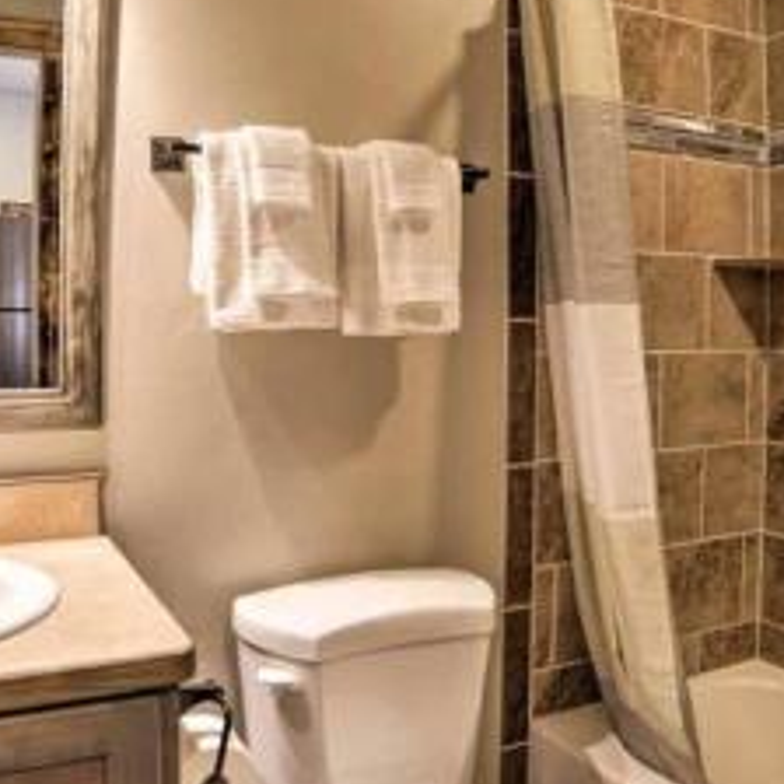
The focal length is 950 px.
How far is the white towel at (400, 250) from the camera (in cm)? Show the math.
Opposite edges: (398, 141), (402, 337)
Actual size ≈ 35.8 cm
Size in pixels = √((402 - 398)² + (337 - 141)²) = 196 px
Depth = focal length · actual size / size in pixels = 950 · 35.8 / 196 = 173.5 cm
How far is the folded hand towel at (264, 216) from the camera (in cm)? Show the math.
Opposite edges: (264, 125), (264, 331)
Actual size ≈ 34.9 cm
Size in pixels = 331 - 125 = 206 px
Depth = focal length · actual size / size in pixels = 950 · 34.9 / 206 = 160.9 cm
